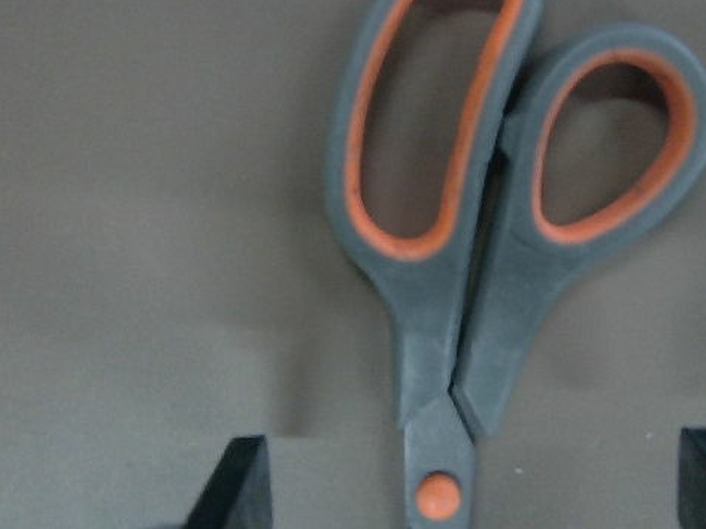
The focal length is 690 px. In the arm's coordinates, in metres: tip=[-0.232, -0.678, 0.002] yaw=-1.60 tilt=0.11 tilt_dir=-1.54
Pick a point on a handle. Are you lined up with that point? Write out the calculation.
Handle: pixel (420, 274)
Spot straight below the gripper: (469, 447)
Error right in the picture ≈ -0.011 m
Error up in the picture ≈ 0.044 m
Picture right, in the arm's axes = (cos(yaw), sin(yaw)) = (cos(-1.60), sin(-1.60)) = (-0.029, -1.000)
Picture up, in the arm's axes = (-sin(yaw), cos(yaw)) = (1.000, -0.029)
Move = error right * picture right + error up * picture up = -0.011 * (-0.029, -1.000) + 0.044 * (1.000, -0.029) = (0.044, 0.010) m
Goal = tip + move = (-0.232, -0.678) + (0.044, 0.010) = (-0.188, -0.668) m
Length of the move = sqrt(0.044^2 + 0.010^2) = 0.045 m
Lined up (within 0.02 m)? 0.045 >= 0.02, so no
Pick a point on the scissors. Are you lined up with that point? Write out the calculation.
Scissors: pixel (460, 351)
Spot straight below the gripper: (469, 447)
Error right in the picture ≈ -0.003 m
Error up in the picture ≈ 0.025 m
Picture right, in the arm's axes = (cos(yaw), sin(yaw)) = (cos(-1.60), sin(-1.60)) = (-0.029, -1.000)
Picture up, in the arm's axes = (-sin(yaw), cos(yaw)) = (1.000, -0.029)
Move = error right * picture right + error up * picture up = -0.003 * (-0.029, -1.000) + 0.025 * (1.000, -0.029) = (0.025, 0.002) m
Goal = tip + move = (-0.232, -0.678) + (0.025, 0.002) = (-0.207, -0.676) m
Length of the move = sqrt(0.025^2 + 0.002^2) = 0.025 m
Lined up (within 0.02 m)? 0.025 >= 0.02, so no
